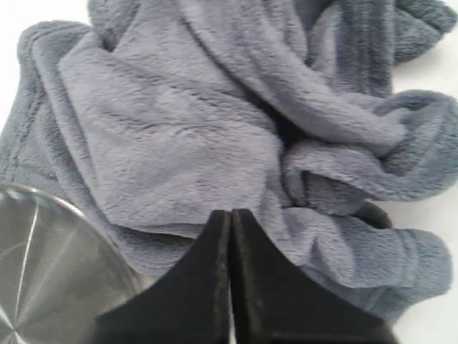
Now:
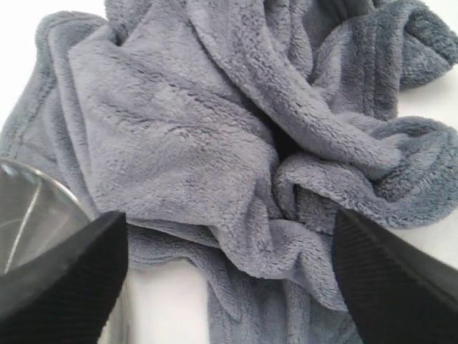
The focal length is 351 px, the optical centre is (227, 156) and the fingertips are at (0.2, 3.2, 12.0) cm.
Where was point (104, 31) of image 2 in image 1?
[91, 39]
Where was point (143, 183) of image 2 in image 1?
[154, 189]
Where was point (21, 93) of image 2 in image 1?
[9, 113]
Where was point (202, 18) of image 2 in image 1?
[198, 14]
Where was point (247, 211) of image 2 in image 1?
[261, 204]
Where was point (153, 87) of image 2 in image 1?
[154, 91]
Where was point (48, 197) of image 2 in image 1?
[52, 216]
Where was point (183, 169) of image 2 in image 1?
[193, 170]
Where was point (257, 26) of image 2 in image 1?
[256, 16]
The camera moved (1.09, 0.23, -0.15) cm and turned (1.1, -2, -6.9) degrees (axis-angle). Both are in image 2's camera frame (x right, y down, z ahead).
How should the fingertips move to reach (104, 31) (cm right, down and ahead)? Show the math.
Same point in image 1: (91, 39)
Lens distortion: small
With the camera's turn undone = (91, 39) rotated by (-1.1, 2, 6.9) degrees = (120, 33)
Disparity in x = 120 − 104 = 16 px
Pixels from centre = 120 − 227 = -107 px
Depth = (focal length × move right − pixels from centre × move ahead) / disparity = (351 × 1.09 − (-107) × (-0.15)) / 16 = (382.59 − 16.05) / 16 = 366.54 / 16 = 22.9 cm
Right of the camera ≈ -8.0 cm
Down from the camera ≈ -8.0 cm
From the fingertips = (right, down, depth) − fingertips = (-8.0, -8.0, 22.9) − (0.2, 3.2, 12.0) = (-8.2, -11.2, 10.9) cm
Between the fingers? no
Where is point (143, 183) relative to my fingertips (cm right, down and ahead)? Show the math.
Same point in image 1: (154, 189)
Lens distortion: small
With the camera's turn undone = (154, 189) rotated by (-1.1, 2, 6.9) degrees = (163, 187)
Disparity in x = 163 − 143 = 20 px
Pixels from centre = 163 − 227 = -64 px
Depth = (focal length × move right − pixels from centre × move ahead) / disparity = (351 × 1.09 − (-64) × (-0.15)) / 20 = (382.59 − 9.6) / 20 = 372.99 / 20 = 18.6 cm
Right of the camera = (x − centre x) × depth / focal length = (143 − 227) × 18.6 / 351 = -4.5 cm
Down from the camera = (y − centre y) × depth / focal length = (183 − 156) × 18.6 / 351 = 1.4 cm
From the fingertips = (right, down, depth) − fingertips = (-4.5, 1.4, 18.6) − (0.2, 3.2, 12.0) = (-4.7, -1.8, 6.6) cm
Between the fingers? no
